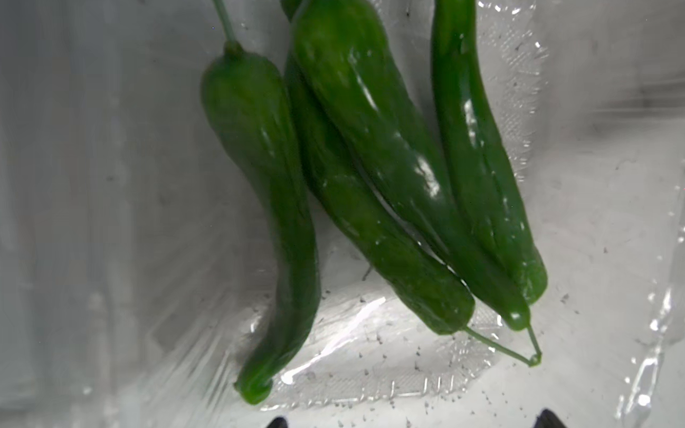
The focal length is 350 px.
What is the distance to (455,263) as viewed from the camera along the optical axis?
10.3 cm

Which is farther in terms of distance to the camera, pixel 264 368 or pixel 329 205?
pixel 264 368

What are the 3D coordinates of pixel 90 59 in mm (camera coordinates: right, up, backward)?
(-63, 37, -107)

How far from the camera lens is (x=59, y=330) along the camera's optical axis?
123 millimetres

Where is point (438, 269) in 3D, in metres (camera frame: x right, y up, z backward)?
(0.030, -0.016, -0.104)

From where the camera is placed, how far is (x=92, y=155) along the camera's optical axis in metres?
0.112

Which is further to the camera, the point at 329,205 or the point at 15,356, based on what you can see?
the point at 15,356

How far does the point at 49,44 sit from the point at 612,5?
6.47 inches

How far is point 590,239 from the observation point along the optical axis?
0.128 metres

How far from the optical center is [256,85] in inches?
3.50

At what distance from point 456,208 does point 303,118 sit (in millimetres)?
49

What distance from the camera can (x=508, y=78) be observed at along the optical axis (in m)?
0.112

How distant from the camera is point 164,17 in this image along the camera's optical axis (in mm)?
105

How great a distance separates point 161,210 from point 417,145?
0.255 ft

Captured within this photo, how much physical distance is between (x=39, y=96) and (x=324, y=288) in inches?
3.54

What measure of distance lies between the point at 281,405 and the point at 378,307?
50mm

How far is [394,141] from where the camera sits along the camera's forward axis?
0.090 m

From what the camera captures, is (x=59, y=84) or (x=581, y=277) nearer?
(x=59, y=84)

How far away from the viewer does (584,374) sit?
0.143 meters

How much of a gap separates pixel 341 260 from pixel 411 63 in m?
0.064

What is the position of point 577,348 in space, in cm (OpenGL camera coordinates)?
(10.5, -5.6, -14.0)
